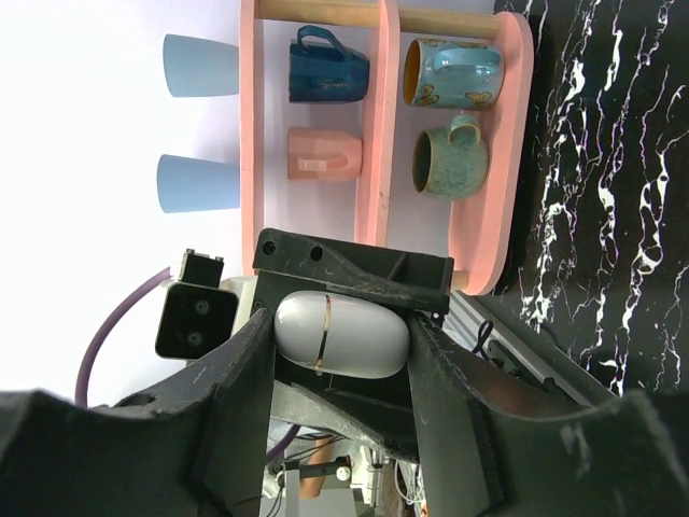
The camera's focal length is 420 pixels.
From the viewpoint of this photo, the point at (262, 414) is 107 mm away.
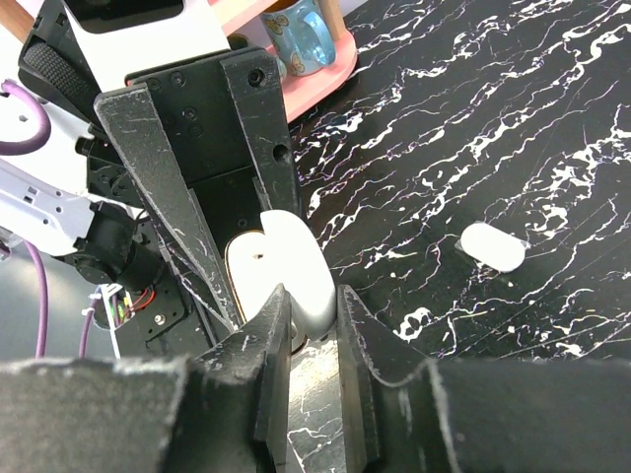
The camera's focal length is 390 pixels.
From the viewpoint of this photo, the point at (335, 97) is 623 mm away.
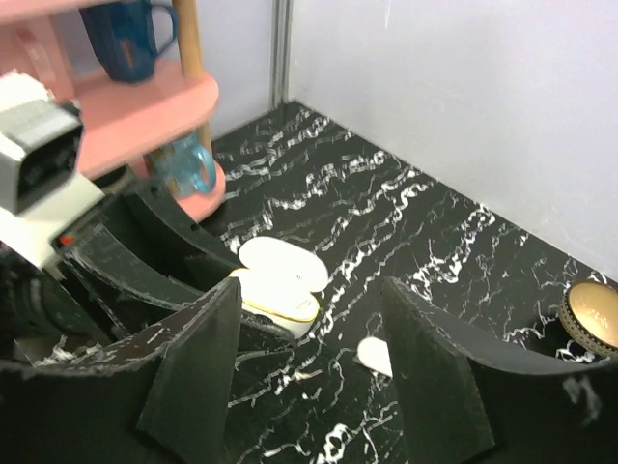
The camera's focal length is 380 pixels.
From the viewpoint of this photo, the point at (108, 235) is 186 mm away.
